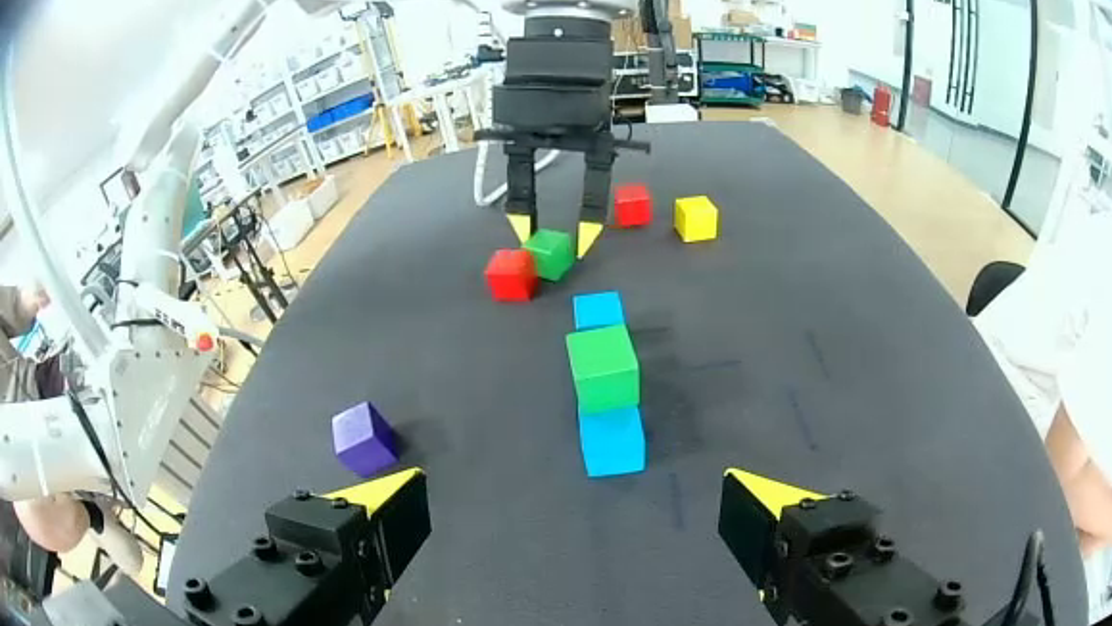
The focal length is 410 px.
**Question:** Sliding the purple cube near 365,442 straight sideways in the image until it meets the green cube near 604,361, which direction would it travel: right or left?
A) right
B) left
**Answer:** A)

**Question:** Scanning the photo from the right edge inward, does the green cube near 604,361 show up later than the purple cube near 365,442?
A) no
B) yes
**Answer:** A)

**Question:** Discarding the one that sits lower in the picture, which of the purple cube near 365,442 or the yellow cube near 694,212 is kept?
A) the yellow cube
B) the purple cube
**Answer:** A)

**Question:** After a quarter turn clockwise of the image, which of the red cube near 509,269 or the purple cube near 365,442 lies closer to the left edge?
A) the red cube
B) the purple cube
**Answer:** B)

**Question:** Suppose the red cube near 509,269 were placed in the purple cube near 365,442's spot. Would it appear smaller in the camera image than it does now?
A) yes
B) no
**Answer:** B)

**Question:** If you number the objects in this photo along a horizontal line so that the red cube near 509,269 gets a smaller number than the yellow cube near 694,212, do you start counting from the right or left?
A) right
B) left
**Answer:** B)

